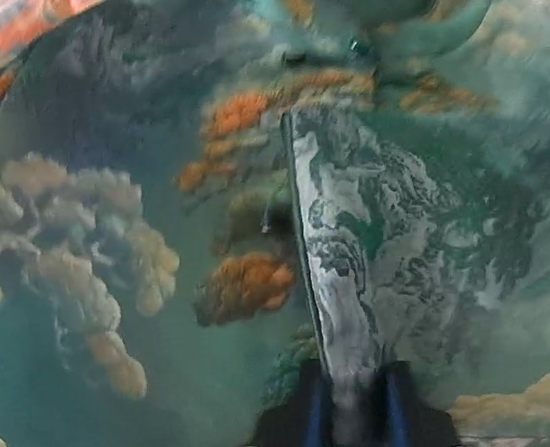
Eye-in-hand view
> The point at 347,251 to the spot at pixel 176,411, how far (centimeters)? Round it.
7 centimeters
> Which would the camera see as farther away: the point at 347,251 or the spot at pixel 321,400?
The point at 347,251
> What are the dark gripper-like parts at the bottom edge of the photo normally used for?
They are normally used for grasping and holding objects.
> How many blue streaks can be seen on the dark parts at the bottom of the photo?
There are two blue streaks.
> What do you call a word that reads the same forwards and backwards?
A palindrome
> If you measured straight from the spot at pixel 379,377 to the spot at pixel 321,400 with a ruler, what would you get (centimeters)? Round it.
2 centimeters
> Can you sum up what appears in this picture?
A blurry close-up shows a green surface with painted-looking cream and orange cloud-like shapes, a grey-and-white marbled flat piece with a straight edge, and dark gripper-like parts with blue streaks at the bottom.
